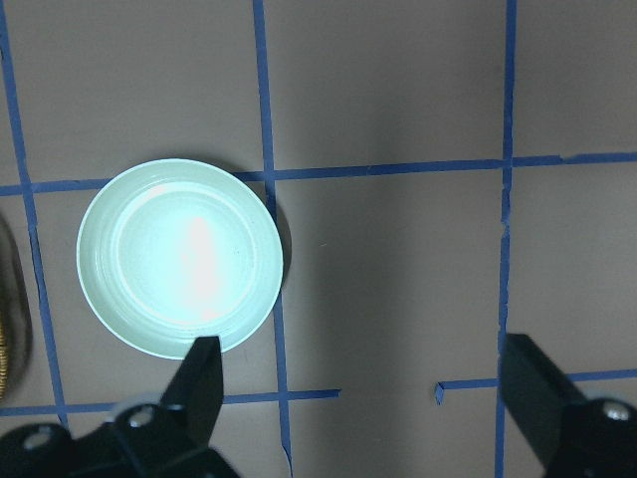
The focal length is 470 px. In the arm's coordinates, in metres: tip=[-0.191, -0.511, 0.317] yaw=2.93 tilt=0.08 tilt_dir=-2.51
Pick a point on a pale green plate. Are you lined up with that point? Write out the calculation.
Pale green plate: at (180, 256)
Spot straight below the gripper: (328, 229)
Offset right in the picture ≈ -0.148 m
Offset up in the picture ≈ -0.024 m
Picture right, in the arm's axes = (cos(yaw), sin(yaw)) = (cos(2.93), sin(2.93)) = (-0.978, 0.210)
Picture up, in the arm's axes = (-sin(yaw), cos(yaw)) = (-0.210, -0.978)
Move = offset right × picture right + offset up × picture up = -0.148 × (-0.978, 0.210) + (-0.024) × (-0.210, -0.978) = (0.150, -0.008) m
New position = tip + move = (-0.191, -0.511) + (0.150, -0.008) = (-0.041, -0.519) m
Distance to move = √(0.150² + (-0.008)²) = 0.150 m
Lined up (within 0.02 m)? 0.150 ≥ 0.02, so no
